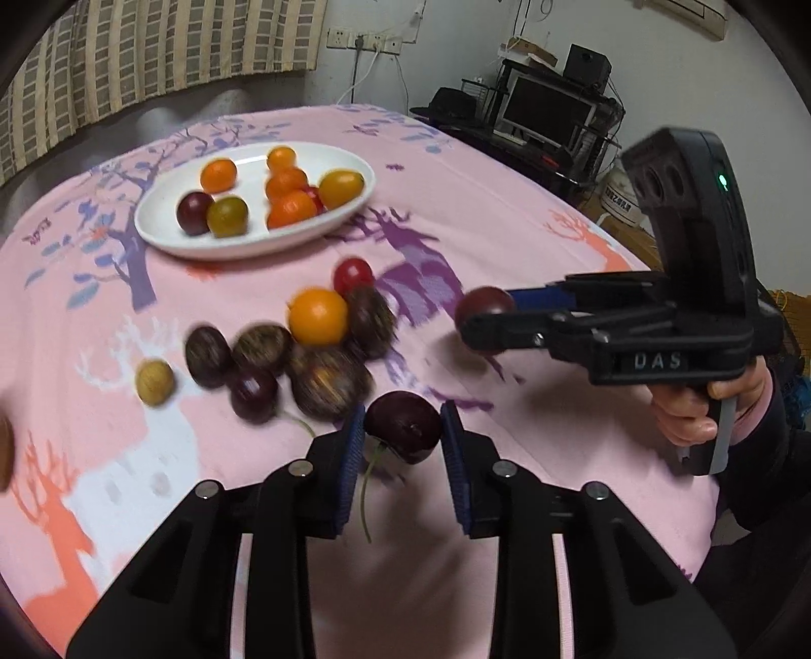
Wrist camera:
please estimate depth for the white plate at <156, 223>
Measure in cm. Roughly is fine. Roughly 22cm
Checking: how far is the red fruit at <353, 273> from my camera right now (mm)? Roughly 204mm
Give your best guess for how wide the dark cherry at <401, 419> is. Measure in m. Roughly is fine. Roughly 0.03m
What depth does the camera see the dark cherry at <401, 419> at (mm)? Roughly 110mm
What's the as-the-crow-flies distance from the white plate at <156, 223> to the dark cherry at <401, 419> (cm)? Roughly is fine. Roughly 30cm
